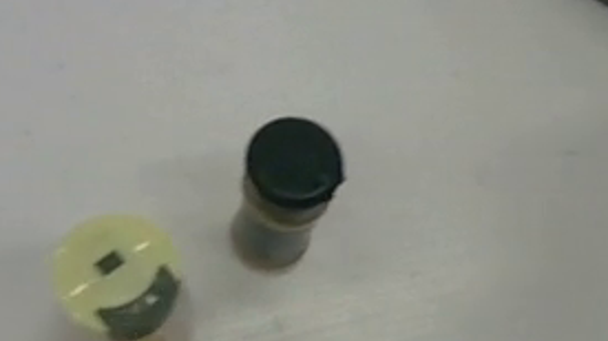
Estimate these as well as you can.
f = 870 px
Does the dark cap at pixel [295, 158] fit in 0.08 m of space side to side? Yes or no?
Yes
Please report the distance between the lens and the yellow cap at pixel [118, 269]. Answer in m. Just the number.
0.321
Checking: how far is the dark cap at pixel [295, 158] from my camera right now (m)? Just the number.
0.356
